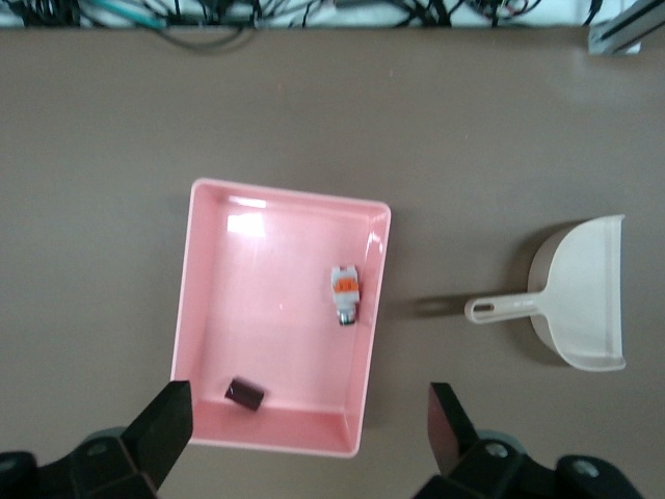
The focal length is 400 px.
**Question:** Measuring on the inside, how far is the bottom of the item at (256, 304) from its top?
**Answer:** 9.4 cm

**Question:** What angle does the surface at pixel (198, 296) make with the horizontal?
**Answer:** 84 deg

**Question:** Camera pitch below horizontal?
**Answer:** 86 deg

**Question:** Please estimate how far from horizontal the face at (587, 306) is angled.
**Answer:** 1 deg

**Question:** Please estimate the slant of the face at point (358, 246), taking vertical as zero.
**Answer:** 88 deg

